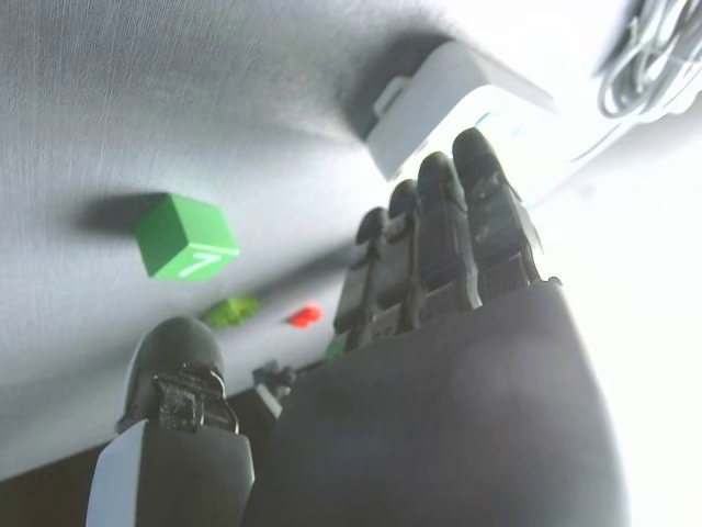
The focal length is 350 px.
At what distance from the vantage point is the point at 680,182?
1.495ft

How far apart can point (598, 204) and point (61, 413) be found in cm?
69.7

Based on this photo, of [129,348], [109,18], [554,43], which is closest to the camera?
[109,18]

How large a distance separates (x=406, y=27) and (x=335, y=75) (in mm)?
34

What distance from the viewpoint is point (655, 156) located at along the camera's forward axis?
0.44 metres

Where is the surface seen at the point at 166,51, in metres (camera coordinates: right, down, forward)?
(-0.064, -0.069, 0.110)

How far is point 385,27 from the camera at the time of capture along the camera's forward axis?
0.459 ft

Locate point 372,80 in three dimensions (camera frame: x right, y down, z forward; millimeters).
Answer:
(1, -87, 161)

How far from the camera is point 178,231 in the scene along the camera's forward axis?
15.8cm

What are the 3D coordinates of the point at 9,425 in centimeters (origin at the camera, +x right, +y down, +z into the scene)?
(-32.4, 13.6, 30.8)

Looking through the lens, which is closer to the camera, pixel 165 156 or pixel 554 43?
pixel 165 156

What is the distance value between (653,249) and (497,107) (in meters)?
0.49

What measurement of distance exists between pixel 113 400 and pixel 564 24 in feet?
1.68

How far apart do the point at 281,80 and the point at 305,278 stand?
0.22m

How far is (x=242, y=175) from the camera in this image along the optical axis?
0.18 metres

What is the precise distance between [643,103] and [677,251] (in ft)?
1.19

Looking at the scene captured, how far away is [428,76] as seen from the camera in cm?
16.1

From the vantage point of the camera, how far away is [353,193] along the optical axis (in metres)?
0.24

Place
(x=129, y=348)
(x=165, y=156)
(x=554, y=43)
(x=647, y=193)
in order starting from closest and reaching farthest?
(x=165, y=156) → (x=554, y=43) → (x=129, y=348) → (x=647, y=193)

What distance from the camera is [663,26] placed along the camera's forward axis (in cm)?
19.5

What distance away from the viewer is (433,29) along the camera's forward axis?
0.15 metres
